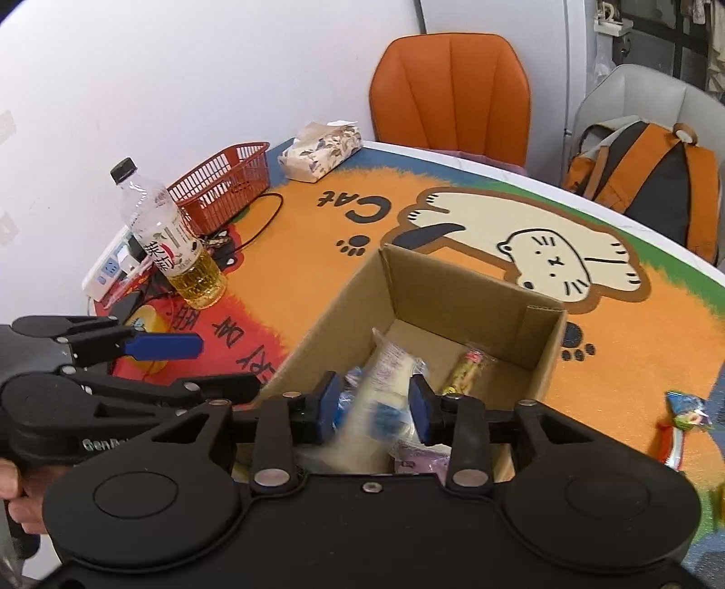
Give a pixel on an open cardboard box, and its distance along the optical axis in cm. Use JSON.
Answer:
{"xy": [453, 290], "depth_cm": 25.7}

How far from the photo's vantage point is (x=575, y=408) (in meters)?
0.248

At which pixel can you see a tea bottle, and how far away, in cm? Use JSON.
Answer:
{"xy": [177, 254], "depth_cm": 35.5}

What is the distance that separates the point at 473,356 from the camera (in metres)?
0.273

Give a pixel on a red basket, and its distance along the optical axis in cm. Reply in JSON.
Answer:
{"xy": [222, 190], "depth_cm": 50.6}

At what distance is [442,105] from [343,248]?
740 millimetres

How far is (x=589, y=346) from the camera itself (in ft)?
0.919

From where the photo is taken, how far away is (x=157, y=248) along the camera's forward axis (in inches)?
13.27

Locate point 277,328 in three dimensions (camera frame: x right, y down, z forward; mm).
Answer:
(-108, 34, 376)

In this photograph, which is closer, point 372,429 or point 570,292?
point 372,429

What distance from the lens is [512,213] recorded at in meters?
0.420

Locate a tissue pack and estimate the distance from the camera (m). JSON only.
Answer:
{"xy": [322, 150], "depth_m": 0.550}

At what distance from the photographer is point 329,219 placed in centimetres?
48.9

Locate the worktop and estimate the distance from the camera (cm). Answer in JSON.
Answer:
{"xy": [295, 254], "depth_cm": 45.3}

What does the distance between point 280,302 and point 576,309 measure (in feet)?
1.108

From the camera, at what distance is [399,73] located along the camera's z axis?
85.0 cm

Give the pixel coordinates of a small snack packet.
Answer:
(689, 410)

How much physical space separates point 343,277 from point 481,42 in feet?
2.840

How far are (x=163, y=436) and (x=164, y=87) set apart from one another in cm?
72.8

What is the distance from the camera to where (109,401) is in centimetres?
9.7

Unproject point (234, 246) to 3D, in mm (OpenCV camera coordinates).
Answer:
(-217, -82, 500)

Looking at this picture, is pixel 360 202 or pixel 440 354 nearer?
pixel 440 354

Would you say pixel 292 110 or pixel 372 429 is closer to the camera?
pixel 372 429
